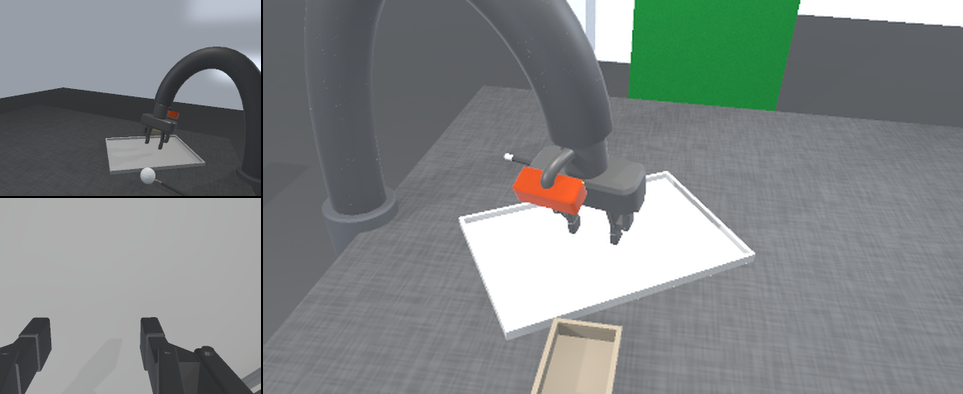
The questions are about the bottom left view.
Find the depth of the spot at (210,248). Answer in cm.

11.9 cm from the camera.

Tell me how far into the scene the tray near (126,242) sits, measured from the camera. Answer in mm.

The camera is 116 mm from the tray near (126,242).

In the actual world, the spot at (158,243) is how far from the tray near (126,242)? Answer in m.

It comes to 0.016 m.

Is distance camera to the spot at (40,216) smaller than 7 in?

Yes

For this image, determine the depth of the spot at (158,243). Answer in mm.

The spot at (158,243) sits about 117 mm away.

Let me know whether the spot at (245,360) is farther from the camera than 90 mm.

Yes

